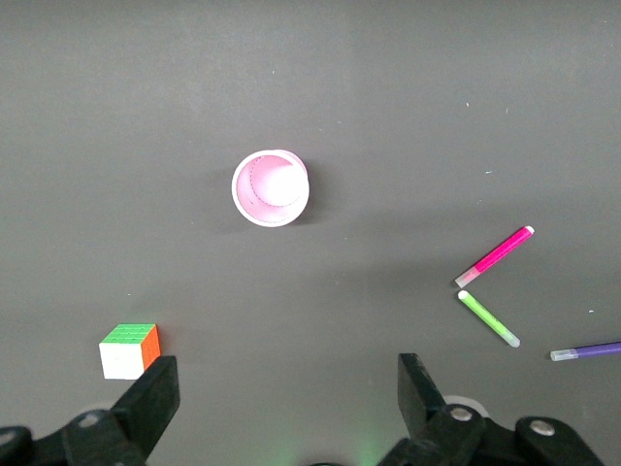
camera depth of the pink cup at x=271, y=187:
530 millimeters
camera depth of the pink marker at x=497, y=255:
552 millimeters
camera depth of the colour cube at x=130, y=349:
541 millimeters
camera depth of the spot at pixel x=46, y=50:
489 millimeters
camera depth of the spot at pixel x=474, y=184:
531 millimeters
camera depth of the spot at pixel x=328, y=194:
537 millimeters
